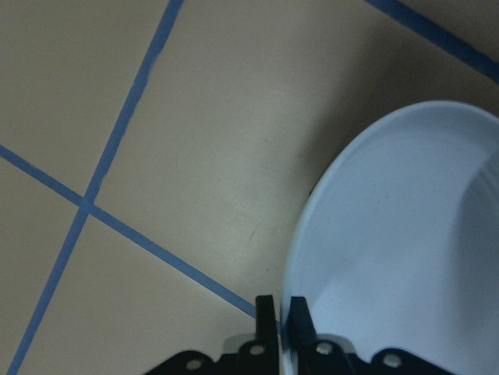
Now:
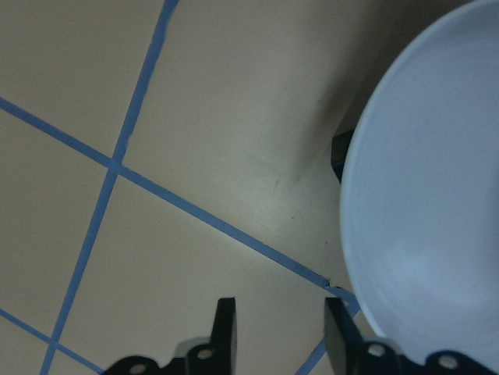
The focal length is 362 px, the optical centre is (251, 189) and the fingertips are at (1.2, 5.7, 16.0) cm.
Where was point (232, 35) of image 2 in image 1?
[216, 84]
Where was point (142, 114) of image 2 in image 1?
[118, 155]
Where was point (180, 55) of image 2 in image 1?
[162, 99]
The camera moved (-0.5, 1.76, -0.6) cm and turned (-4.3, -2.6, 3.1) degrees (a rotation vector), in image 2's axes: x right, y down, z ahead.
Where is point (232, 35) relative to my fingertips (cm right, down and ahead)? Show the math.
Match in image 1: (216, 84)
Lens distortion: small
Corrected for the turn = (216, 84) rotated by (4.3, 2.6, -3.1) degrees = (225, 56)
Shift in y = 56 - 35 = 21 px
Pixels from centre = 56 - 189 = -133 px
Depth = (focal length * move down - pixels from centre * move ahead) / shift = (362 * 1.76 - (-133) * (-0.6)) / 21 = (637.12 - 79.8) / 21 = 557.32 / 21 = 26.5 cm
Right of the camera = (x - centre x) * depth / focal length = (232 - 251) * 26.5 / 362 = -1.4 cm
Down from the camera = (y - centre y) * depth / focal length = (35 - 189) * 26.5 / 362 = -11.3 cm
From the fingertips = (right, down, depth) - fingertips = (-1.4, -11.3, 26.5) - (1.2, 5.7, 16.0) = (-2.6, -17.0, 10.5) cm
Between the fingers? no
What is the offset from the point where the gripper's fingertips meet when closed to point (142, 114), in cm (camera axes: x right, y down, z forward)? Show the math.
Match in image 1: (118, 155)
Lens distortion: small
Corrected for the turn = (118, 155) rotated by (4.3, 2.6, -3.1) degrees = (133, 135)
Shift in y = 135 - 114 = 21 px
Pixels from centre = 135 - 189 = -54 px
Depth = (focal length * move down - pixels from centre * move ahead) / shift = (362 * 1.76 - (-54) * (-0.6)) / 21 = (637.12 - 32.4) / 21 = 604.72 / 21 = 28.8 cm
Right of the camera = (x - centre x) * depth / focal length = (142 - 251) * 28.8 / 362 = -8.7 cm
Down from the camera = (y - centre y) * depth / focal length = (114 - 189) * 28.8 / 362 = -6.0 cm
From the fingertips = (right, down, depth) - fingertips = (-8.7, -6.0, 28.8) - (1.2, 5.7, 16.0) = (-9.9, -11.7, 12.8) cm
Between the fingers? no
